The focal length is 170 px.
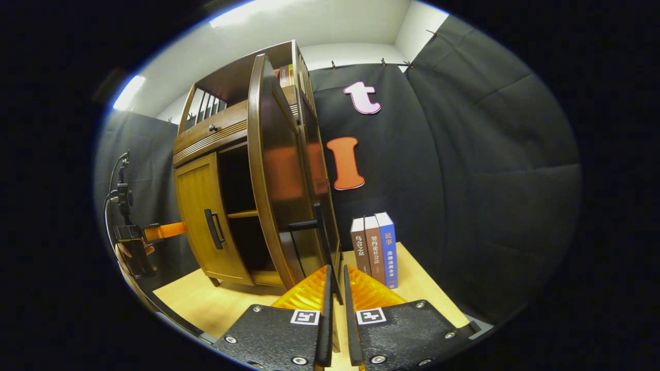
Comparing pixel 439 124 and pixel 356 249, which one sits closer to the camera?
pixel 356 249

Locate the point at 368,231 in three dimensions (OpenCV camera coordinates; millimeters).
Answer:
(104, 133, 444)

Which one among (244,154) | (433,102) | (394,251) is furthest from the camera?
(433,102)

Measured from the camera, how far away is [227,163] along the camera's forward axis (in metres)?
0.510

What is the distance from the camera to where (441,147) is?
79.5 centimetres

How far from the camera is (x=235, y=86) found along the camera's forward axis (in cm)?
68.0

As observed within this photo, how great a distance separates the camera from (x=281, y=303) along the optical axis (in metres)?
0.075

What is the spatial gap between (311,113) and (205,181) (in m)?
0.494

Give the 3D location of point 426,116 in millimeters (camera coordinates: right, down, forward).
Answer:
(610, -536, 849)

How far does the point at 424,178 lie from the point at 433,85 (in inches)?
26.84

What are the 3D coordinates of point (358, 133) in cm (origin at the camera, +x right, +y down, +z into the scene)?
(15.1, -36.8, 90.3)

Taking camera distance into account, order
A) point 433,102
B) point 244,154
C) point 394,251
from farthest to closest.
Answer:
point 433,102 → point 244,154 → point 394,251

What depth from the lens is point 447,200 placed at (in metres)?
0.804

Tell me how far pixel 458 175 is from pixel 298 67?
0.952 metres

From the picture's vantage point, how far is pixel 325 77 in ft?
3.021

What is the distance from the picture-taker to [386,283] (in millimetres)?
453

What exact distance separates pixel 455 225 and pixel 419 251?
28.7cm

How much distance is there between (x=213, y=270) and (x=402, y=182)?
107.8 cm

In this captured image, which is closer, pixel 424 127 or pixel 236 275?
pixel 236 275

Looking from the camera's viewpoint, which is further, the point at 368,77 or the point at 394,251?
the point at 368,77

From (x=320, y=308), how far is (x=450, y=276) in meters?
1.158

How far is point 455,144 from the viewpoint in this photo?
26.54 inches

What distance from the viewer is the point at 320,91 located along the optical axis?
90.9 cm
